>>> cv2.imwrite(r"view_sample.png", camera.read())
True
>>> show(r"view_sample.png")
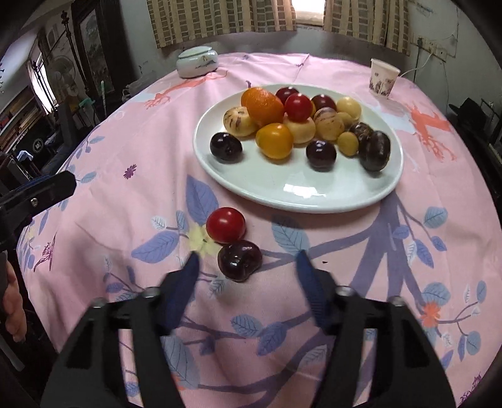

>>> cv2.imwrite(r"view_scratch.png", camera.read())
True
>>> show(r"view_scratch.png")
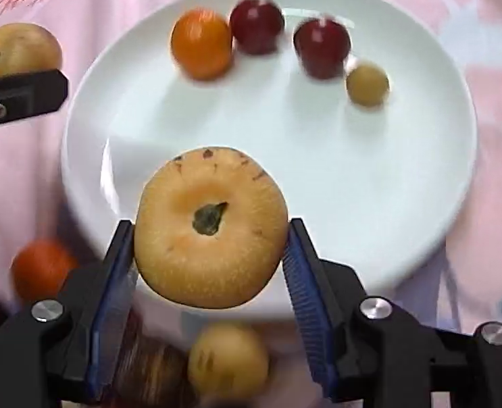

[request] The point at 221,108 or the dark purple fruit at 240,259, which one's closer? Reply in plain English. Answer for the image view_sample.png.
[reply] The dark purple fruit at 240,259, I think.
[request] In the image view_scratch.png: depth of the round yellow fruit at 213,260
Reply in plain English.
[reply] Estimated at 10.7 centimeters.
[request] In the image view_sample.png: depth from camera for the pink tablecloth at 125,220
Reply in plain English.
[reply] Maybe 18.8 centimeters.
